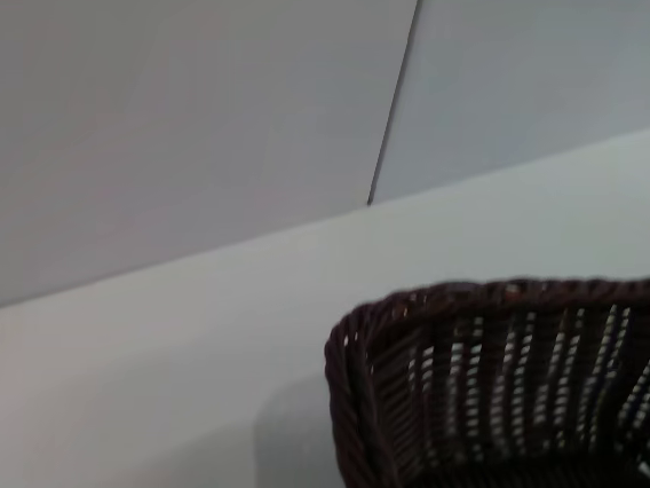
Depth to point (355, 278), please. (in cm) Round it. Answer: 46 cm
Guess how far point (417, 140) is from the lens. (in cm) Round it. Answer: 51 cm
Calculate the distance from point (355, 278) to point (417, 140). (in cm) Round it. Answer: 12 cm
